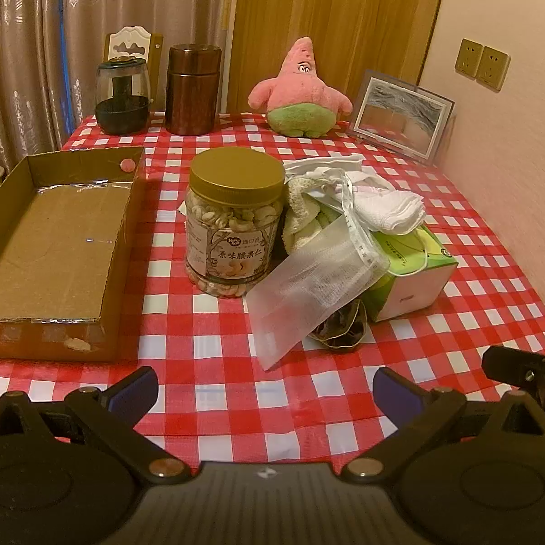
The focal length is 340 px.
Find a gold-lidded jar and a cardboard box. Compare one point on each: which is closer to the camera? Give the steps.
Gold-lidded jar: pixel (235, 193), depth ≈ 29.1 cm
Cardboard box: pixel (33, 280), depth ≈ 34.6 cm
Compare the depths: 29.1 < 34.6
Closer to the camera: gold-lidded jar
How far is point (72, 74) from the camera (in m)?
1.24
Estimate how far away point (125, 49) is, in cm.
100.6
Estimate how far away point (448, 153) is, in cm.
68.6
